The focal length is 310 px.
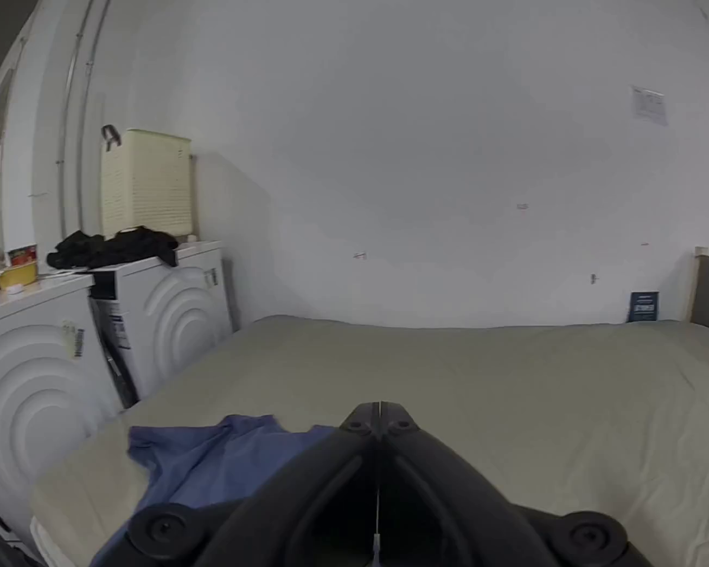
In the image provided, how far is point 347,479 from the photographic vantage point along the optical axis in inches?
2.88

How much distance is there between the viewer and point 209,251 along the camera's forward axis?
3.819 ft

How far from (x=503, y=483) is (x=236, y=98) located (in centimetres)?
164.2

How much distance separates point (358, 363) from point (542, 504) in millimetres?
615

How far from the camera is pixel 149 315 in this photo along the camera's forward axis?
0.850 m

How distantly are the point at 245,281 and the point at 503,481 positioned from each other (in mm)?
1292

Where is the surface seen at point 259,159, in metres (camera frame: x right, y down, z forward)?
(-0.426, -0.540, 1.243)

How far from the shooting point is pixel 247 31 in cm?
110.6

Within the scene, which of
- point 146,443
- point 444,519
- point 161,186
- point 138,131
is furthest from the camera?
point 161,186

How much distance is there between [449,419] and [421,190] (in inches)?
32.69

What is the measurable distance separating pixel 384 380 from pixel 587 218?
0.996m

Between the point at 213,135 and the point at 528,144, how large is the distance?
1382 millimetres

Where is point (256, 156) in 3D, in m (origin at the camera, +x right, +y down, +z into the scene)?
(-0.438, -0.554, 1.243)

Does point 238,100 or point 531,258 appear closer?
point 531,258

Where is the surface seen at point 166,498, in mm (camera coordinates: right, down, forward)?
(-334, 369, 386)

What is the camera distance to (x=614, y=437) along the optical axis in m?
0.422

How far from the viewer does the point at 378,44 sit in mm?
1005

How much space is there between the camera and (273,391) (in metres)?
0.742

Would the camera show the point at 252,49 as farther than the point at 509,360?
Yes

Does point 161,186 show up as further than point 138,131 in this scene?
Yes

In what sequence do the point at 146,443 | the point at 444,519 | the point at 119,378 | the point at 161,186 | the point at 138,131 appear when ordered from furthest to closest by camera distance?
the point at 161,186 → the point at 138,131 → the point at 119,378 → the point at 146,443 → the point at 444,519

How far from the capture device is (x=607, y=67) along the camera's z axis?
769 millimetres

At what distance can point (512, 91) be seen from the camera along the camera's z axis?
3.044ft
